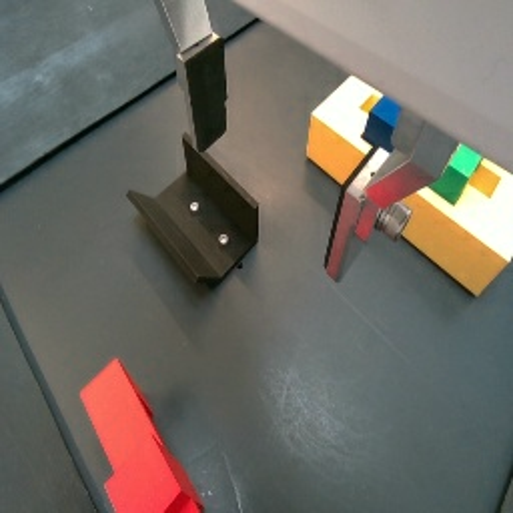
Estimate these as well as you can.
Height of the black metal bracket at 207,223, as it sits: 1.8 inches
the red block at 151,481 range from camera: 6.6 inches
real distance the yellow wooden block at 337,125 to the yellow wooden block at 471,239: 6.5 inches
